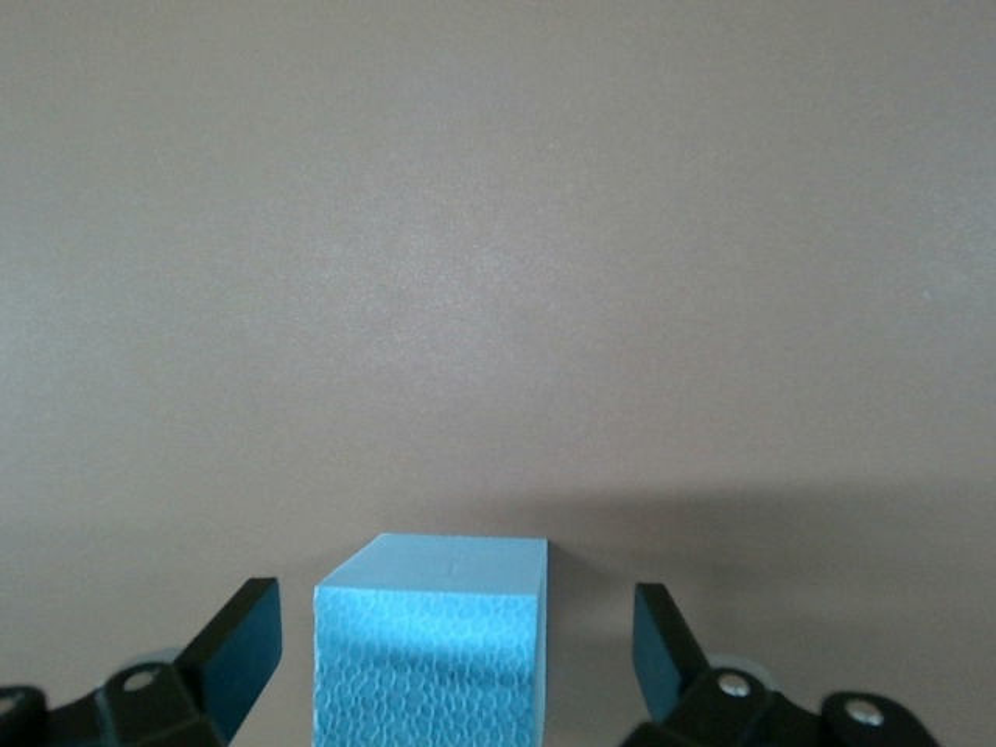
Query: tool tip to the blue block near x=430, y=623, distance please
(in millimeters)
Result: 20 mm
